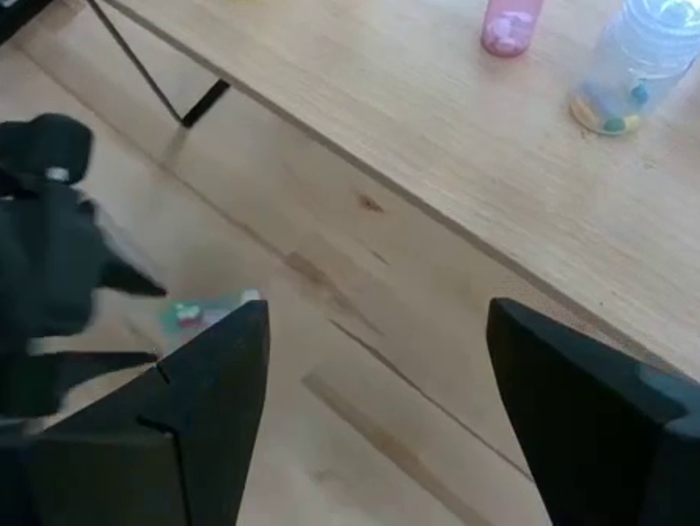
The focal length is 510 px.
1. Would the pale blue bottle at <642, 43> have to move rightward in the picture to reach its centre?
no
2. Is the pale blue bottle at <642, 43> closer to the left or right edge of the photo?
right
